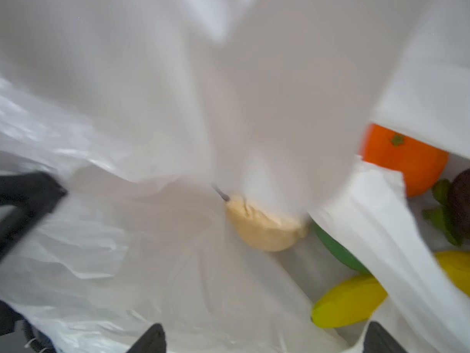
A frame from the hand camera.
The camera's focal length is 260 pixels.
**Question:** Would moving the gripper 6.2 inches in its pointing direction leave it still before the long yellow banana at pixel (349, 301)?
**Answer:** No.

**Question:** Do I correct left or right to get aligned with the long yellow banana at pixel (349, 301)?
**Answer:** Right.

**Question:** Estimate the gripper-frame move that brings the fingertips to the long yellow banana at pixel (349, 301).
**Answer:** Right 2.7 inches, then down 3.2 inches, then forward 3.3 inches.

